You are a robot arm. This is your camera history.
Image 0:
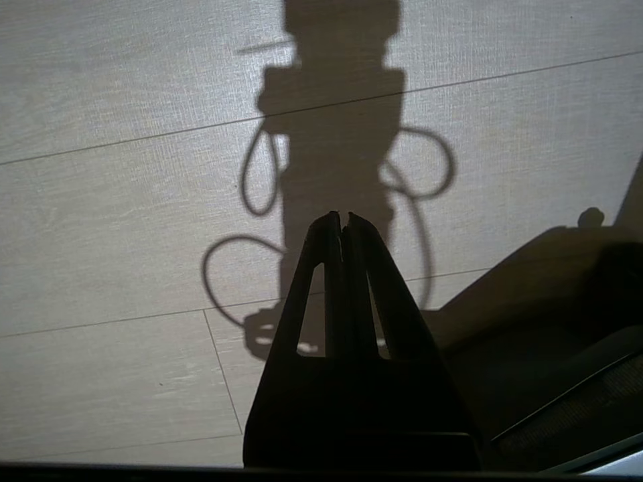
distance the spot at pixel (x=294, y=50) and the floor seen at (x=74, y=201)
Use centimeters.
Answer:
about 27.0 cm
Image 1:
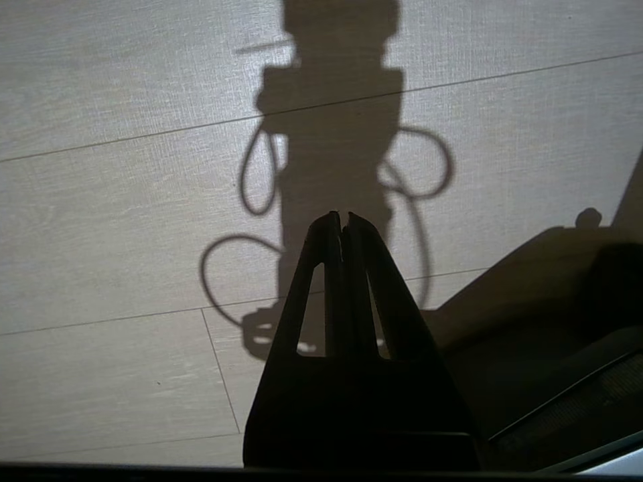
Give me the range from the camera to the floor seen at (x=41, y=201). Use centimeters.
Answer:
about 44.1 cm
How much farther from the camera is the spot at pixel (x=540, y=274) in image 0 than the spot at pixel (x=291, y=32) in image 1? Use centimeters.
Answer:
10.2 cm
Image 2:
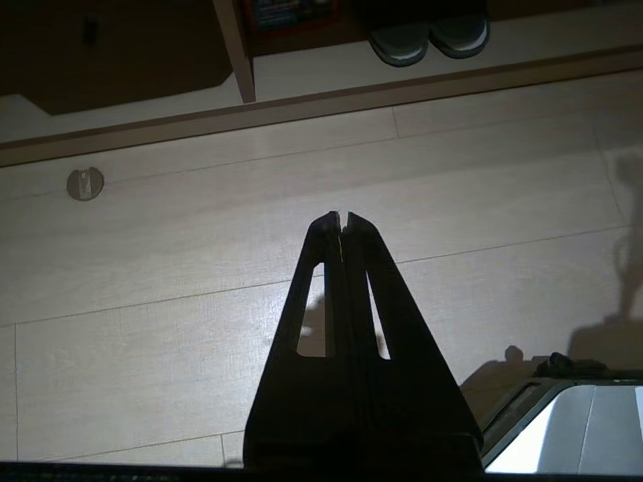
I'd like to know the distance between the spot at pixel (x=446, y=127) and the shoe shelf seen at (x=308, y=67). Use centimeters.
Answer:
about 23.8 cm
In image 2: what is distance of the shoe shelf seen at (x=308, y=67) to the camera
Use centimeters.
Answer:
about 63.6 cm
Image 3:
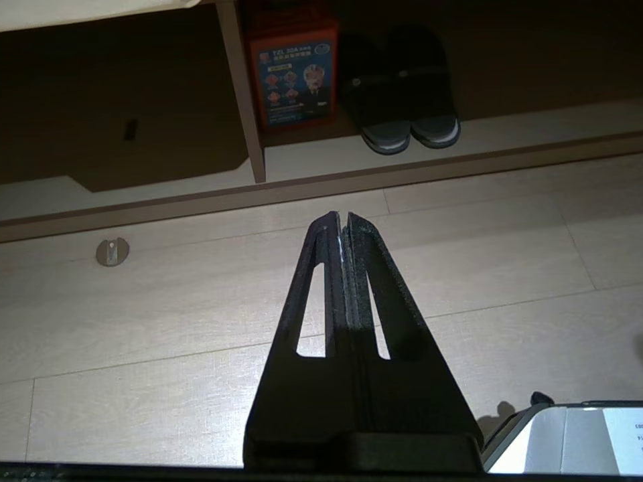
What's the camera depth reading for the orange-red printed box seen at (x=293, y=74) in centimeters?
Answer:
about 67.9 cm
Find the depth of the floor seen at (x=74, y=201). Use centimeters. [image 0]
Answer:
about 44.2 cm
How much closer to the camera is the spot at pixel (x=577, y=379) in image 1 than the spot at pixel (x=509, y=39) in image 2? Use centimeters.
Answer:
34.1 cm
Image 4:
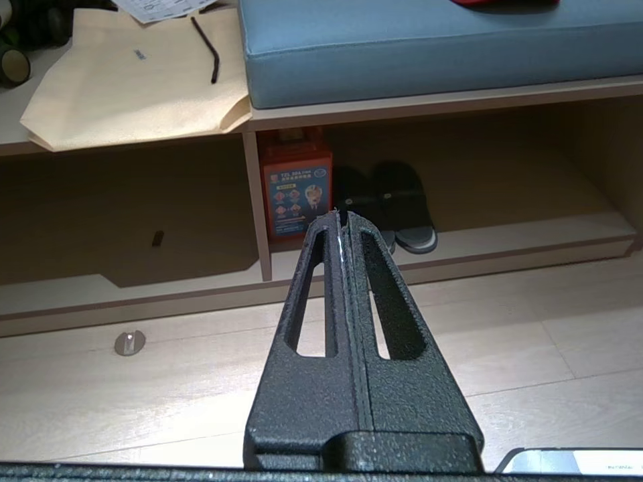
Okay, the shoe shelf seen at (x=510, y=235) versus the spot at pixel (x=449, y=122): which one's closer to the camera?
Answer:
the shoe shelf seen at (x=510, y=235)
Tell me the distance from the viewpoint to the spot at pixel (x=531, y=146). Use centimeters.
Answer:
about 114.5 cm
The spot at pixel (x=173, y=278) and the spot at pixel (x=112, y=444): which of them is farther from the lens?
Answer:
the spot at pixel (x=173, y=278)
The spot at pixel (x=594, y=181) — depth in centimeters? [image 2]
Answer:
about 69.3 cm
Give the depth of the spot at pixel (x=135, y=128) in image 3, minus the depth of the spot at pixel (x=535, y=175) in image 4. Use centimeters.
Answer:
-29.1 cm
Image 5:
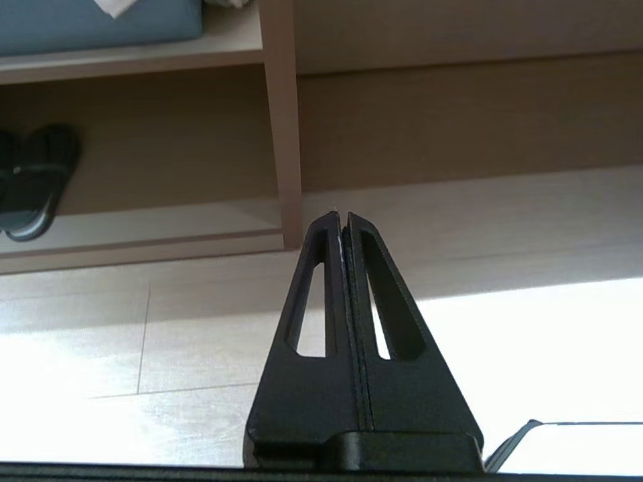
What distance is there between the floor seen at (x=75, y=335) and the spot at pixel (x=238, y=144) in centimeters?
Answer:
about 47.2 cm
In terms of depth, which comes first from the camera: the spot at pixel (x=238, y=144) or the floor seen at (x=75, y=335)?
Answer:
the floor seen at (x=75, y=335)
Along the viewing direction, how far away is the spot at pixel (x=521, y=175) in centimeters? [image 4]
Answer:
about 106.7 cm
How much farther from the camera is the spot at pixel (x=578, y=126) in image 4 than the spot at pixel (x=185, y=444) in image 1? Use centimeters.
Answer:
49.4 cm
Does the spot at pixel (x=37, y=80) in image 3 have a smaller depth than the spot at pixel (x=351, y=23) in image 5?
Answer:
yes
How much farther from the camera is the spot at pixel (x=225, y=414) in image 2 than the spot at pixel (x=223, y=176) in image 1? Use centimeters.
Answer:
17.4 cm
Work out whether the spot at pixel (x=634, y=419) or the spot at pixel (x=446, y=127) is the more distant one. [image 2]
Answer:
the spot at pixel (x=446, y=127)
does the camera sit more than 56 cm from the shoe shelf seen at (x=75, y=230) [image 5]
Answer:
yes
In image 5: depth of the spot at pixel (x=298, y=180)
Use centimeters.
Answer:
about 68.6 cm
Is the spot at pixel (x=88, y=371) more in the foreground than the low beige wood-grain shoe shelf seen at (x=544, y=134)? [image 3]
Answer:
yes
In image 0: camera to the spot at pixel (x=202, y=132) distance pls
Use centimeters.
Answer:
about 41.9 cm
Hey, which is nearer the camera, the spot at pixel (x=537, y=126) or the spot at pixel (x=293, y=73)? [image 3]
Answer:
the spot at pixel (x=293, y=73)
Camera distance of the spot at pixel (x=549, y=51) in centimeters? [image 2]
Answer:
about 65.1 cm
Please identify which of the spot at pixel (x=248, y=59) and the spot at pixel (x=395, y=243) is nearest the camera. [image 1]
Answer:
the spot at pixel (x=248, y=59)
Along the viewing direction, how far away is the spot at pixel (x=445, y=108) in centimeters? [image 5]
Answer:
about 104.6 cm
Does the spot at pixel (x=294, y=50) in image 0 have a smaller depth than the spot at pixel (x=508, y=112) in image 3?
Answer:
yes
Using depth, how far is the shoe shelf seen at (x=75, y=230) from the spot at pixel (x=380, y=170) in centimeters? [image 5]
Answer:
about 61.8 cm
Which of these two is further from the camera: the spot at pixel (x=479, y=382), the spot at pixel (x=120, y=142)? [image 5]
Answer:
the spot at pixel (x=120, y=142)
